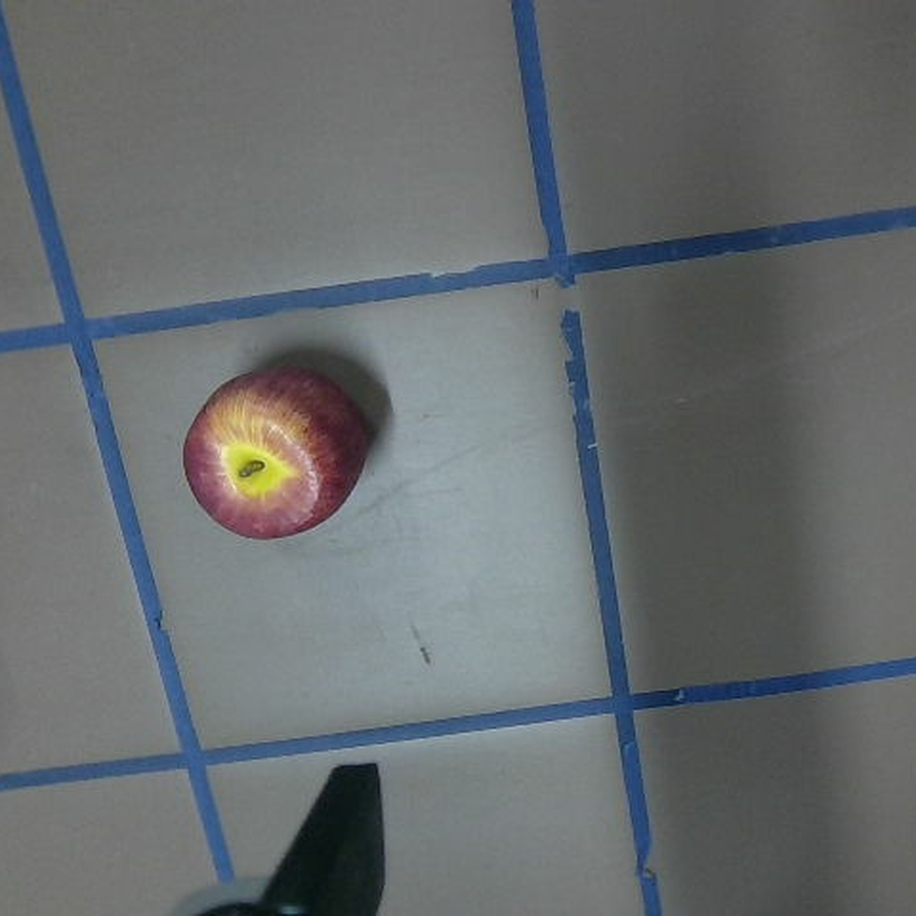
### lateral delta fingertips to the apple at [277, 439]
In inches, please. Leave out the unit. Count right as positive.
-5.8

### What is the depth value of the apple at [277, 439]? In inches, please. Leave out the unit.
15.5

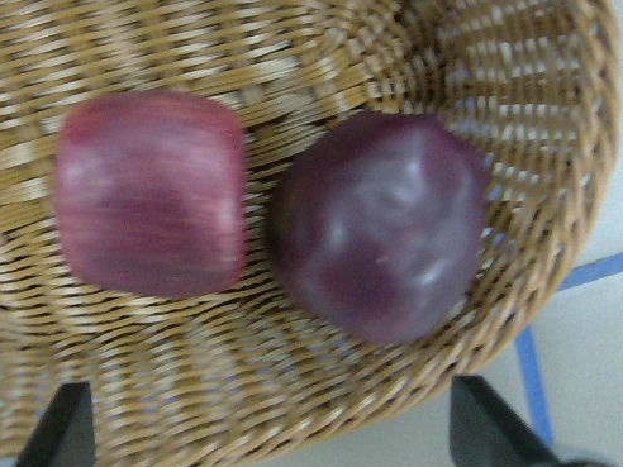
### lateral delta fingertips to the dark maroon apple at [150, 163]
In inches, please. Leave out the unit. Positive means right.
-1.4

### What is the depth value of the dark maroon apple at [150, 163]? In inches, please. Leave out the unit.
7.4

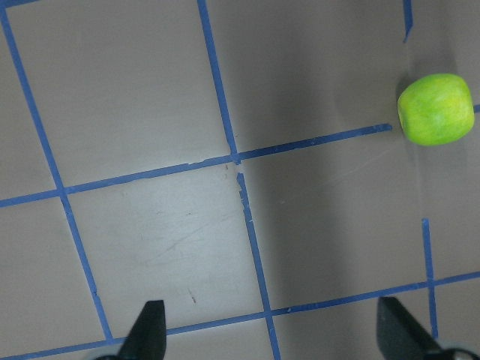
### lateral delta fingertips to the bright yellow-green apple at [436, 108]
In inches, please. Leave out the unit. Use signs: + is right.
8.1

### What is the depth value of the bright yellow-green apple at [436, 108]? In inches, please. Leave out the unit.
15.3

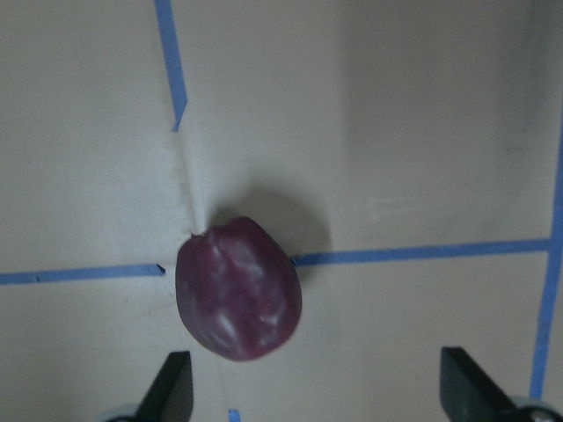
### lateral delta fingertips to the dark maroon apple at [237, 281]
In inches, please. Leave out the unit. Positive means right.
-1.6

### What is the depth value of the dark maroon apple at [237, 281]? In inches, please. Leave out the unit.
9.7

